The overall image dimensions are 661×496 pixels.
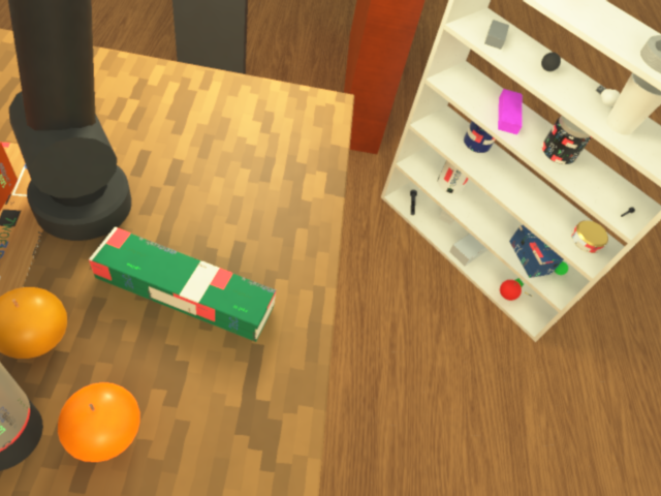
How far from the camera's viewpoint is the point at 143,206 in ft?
2.04

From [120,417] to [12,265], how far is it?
0.23 meters

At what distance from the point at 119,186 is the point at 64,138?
113 mm

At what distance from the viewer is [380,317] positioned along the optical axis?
154.5 cm

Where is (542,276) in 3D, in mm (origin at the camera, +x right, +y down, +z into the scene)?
(597, 80, 1506)

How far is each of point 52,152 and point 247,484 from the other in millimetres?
338

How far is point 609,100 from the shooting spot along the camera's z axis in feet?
3.88

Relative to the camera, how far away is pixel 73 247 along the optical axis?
57.7 centimetres

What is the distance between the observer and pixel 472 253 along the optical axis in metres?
1.67

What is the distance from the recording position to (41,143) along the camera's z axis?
48.0cm

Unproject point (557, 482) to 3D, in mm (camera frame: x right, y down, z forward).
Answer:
(569, 587, 1343)

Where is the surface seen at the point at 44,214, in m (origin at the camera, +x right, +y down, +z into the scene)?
(-0.290, -0.034, 0.554)

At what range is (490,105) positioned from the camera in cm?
140.4

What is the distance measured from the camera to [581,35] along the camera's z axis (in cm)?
106.8

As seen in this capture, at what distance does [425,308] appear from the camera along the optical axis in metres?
1.59
